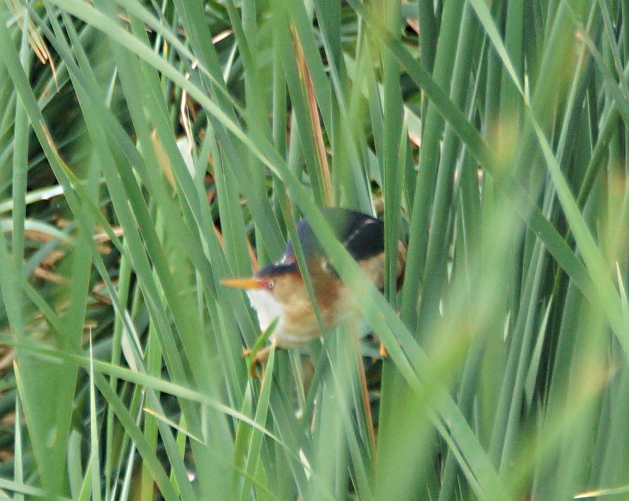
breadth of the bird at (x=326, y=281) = 0.3 feet.
